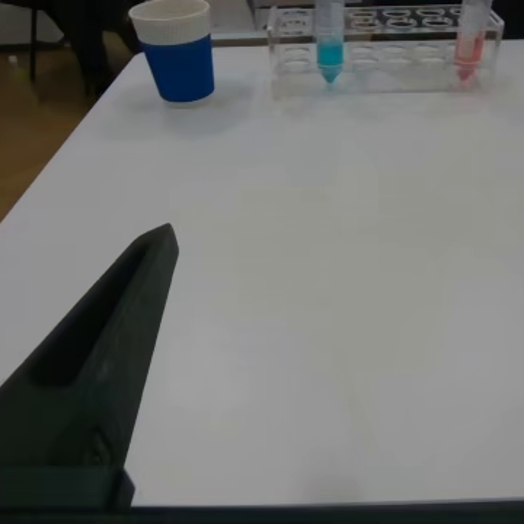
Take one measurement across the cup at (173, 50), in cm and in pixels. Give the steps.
Actual size ≈ 6.4 cm
Endpoints: (144, 52), (211, 48)
Apparent size = √((211 − 144)² + (52 − 48)²) = 67 px
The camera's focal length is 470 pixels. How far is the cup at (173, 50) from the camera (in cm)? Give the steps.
Depth = focal length × actual size ÷ apparent size = 470 × 6.4 ÷ 67 = 44.9 cm
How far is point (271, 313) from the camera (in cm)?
29.2
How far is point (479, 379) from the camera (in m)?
0.255
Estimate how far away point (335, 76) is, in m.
0.500
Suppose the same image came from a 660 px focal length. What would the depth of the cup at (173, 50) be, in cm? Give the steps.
Depth = focal length × actual size ÷ apparent size = 660 × 6.4 ÷ 67 = 63.0 cm
